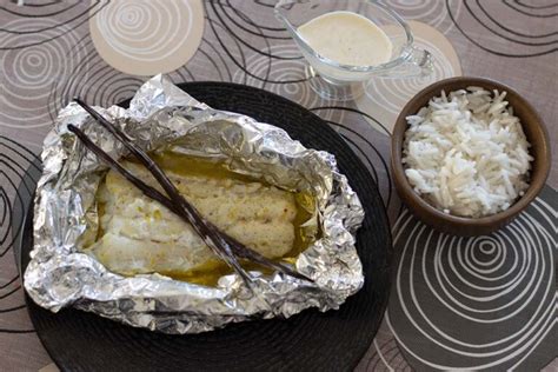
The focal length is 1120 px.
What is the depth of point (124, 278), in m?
0.820
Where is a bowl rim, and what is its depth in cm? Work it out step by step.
Location: (426, 205)
Opposite edges: (392, 132), (545, 180)
Size in the image = sqrt((545 - 392)**2 + (180 - 132)**2) = 160 px
Physical size ~ 12.2 cm
Depth = focal length * physical size / size in the image = 1120 * 12.2 / 160 = 85.4 cm
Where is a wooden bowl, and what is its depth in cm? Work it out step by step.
Location: (483, 221)
Opposite edges: (402, 198), (542, 120)
Size in the image = sqrt((542 - 402)**2 + (198 - 120)**2) = 160 px
Physical size ~ 12.2 cm
Depth = focal length * physical size / size in the image = 1120 * 12.2 / 160 = 85.4 cm
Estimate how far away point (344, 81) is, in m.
0.925
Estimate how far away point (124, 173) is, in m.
0.853
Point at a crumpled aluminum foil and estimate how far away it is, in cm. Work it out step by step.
Location: (161, 292)
Opposite edges: (34, 207), (354, 231)
Size in the image = sqrt((354 - 34)**2 + (231 - 207)**2) = 321 px
Physical size ~ 23.8 cm
Depth = focal length * physical size / size in the image = 1120 * 23.8 / 321 = 83.0 cm
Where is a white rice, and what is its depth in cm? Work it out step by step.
Location: (467, 153)
Opposite edges: (429, 103), (509, 206)
Size in the image = sqrt((509 - 429)**2 + (206 - 103)**2) = 130 px
Physical size ~ 10.1 cm
Depth = focal length * physical size / size in the image = 1120 * 10.1 / 130 = 87.0 cm
